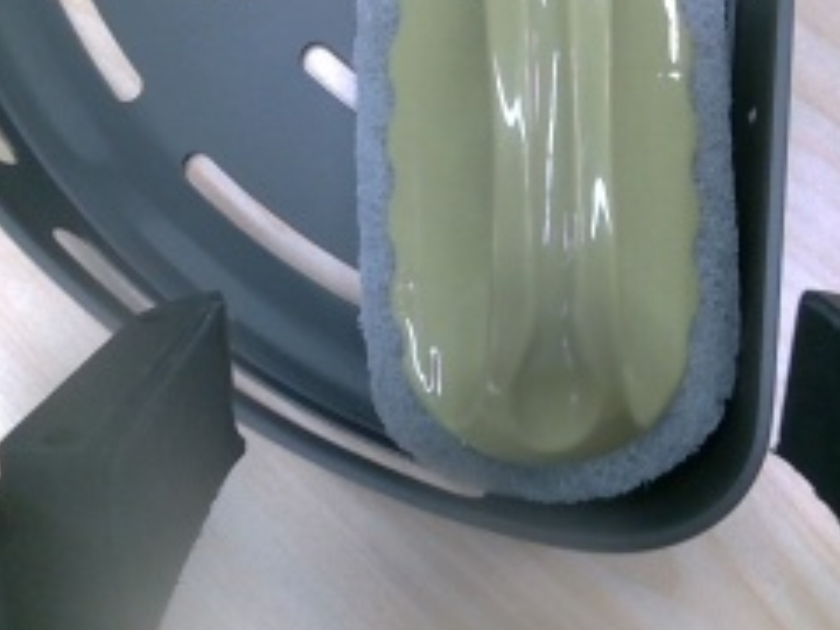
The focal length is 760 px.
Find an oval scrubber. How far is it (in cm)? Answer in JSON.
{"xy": [547, 204], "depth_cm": 13.5}
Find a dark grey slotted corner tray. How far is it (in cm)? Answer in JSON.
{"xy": [232, 106], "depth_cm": 19.1}
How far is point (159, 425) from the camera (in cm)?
7.6
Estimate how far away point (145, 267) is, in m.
0.191
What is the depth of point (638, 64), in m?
0.146
